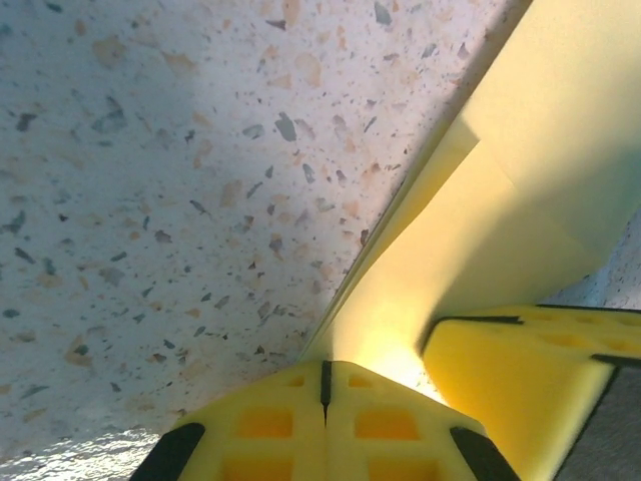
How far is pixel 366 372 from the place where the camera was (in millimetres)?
83

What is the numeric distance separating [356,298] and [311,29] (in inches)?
2.17

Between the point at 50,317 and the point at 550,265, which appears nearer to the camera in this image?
the point at 50,317

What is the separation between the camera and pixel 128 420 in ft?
0.242

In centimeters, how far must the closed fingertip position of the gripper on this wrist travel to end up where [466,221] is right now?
5.2

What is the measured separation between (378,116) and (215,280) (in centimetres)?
4.4

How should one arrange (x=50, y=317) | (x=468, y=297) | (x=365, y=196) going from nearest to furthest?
(x=50, y=317) → (x=365, y=196) → (x=468, y=297)

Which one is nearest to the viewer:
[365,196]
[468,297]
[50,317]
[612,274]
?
[50,317]

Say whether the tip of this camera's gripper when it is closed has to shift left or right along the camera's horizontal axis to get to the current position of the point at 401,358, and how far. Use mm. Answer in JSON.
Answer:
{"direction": "right", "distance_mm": 20}

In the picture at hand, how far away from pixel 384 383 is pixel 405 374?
3.5 centimetres

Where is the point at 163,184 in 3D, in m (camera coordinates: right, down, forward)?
(-0.025, -0.009, 0.062)

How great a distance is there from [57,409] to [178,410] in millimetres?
21

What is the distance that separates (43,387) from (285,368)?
0.044 m

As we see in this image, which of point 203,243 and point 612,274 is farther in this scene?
point 612,274

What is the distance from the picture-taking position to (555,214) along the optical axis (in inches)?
4.51

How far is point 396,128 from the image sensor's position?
7.8 centimetres

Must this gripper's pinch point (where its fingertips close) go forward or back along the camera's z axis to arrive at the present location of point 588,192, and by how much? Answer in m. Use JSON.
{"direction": "forward", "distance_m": 0.026}

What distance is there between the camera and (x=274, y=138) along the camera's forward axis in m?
0.068

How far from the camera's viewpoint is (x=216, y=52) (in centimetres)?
5.8

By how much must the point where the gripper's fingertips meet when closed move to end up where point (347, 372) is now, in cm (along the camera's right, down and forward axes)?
(0.4, -0.6, -1.1)

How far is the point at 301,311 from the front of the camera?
8.4 cm

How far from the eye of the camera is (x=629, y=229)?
14.3 centimetres

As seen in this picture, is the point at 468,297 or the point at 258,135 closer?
the point at 258,135

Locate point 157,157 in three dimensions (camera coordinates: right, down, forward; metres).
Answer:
(-0.025, -0.013, 0.060)

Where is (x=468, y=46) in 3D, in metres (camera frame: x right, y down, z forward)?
(0.030, -0.040, 0.079)

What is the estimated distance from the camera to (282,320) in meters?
0.082
